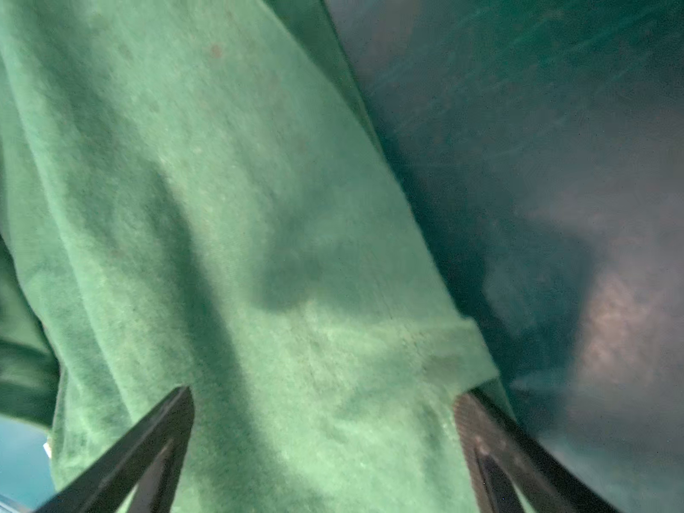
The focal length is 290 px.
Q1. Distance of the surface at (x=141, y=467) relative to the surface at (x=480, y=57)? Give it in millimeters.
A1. 123 millimeters

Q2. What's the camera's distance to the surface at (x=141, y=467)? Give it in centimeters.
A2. 6.6 centimeters

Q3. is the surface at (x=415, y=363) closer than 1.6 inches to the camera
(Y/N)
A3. N

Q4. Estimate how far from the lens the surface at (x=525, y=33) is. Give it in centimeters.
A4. 6.7 centimeters

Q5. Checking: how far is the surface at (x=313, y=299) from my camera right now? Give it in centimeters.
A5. 10.1 centimeters

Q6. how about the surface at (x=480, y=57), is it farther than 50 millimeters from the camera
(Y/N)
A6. Y

